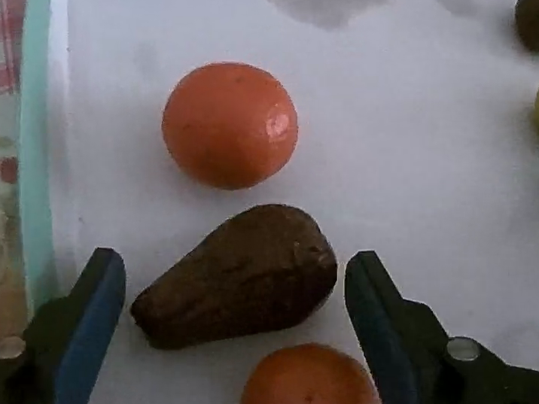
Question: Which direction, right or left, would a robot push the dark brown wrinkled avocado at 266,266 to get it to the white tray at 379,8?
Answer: right

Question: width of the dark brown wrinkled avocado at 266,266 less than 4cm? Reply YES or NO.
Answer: YES

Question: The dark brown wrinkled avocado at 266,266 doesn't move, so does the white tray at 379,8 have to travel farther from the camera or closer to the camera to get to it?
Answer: closer

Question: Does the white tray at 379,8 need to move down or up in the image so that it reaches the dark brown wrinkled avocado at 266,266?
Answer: down

